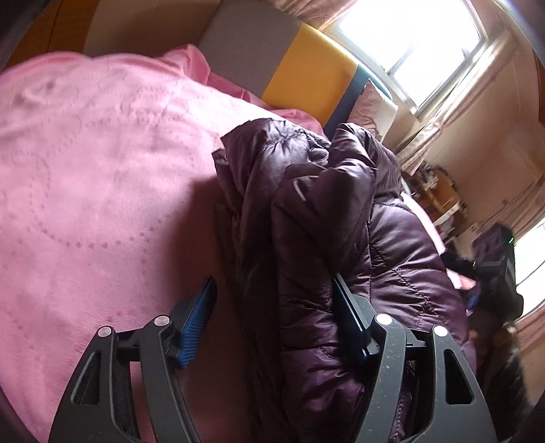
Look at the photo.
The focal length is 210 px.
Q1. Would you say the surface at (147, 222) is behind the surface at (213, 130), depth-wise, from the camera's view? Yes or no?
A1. no

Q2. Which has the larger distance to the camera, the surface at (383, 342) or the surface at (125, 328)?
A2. the surface at (125, 328)

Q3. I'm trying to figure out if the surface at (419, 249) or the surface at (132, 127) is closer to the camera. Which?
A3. the surface at (419, 249)

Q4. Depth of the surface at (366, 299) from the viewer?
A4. 8.8 cm

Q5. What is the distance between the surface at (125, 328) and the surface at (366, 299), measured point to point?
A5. 13.4 cm

